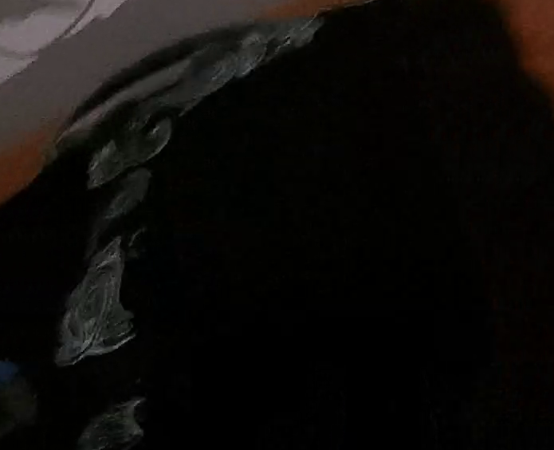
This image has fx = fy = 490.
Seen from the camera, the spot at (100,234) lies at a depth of 27.6 centimetres.
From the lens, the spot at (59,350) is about 23.2 centimetres away.
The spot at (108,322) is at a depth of 22.3 centimetres.
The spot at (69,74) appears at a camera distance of 77.6 centimetres.
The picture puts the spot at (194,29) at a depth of 70.3 centimetres.
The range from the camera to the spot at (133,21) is 69.5 centimetres.
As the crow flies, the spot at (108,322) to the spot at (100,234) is 7.1 centimetres.
